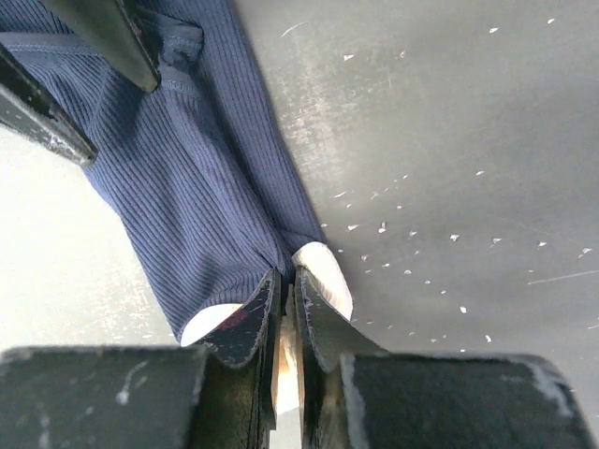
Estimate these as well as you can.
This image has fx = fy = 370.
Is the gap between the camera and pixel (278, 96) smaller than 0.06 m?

No.

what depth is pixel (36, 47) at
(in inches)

Maybe 5.9 in.

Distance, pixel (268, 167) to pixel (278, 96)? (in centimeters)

Around 2.8 cm.

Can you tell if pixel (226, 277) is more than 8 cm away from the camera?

Yes.

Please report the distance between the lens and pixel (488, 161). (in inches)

It's roughly 5.1 in from the lens.

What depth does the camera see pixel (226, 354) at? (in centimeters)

6.9 cm, roughly.

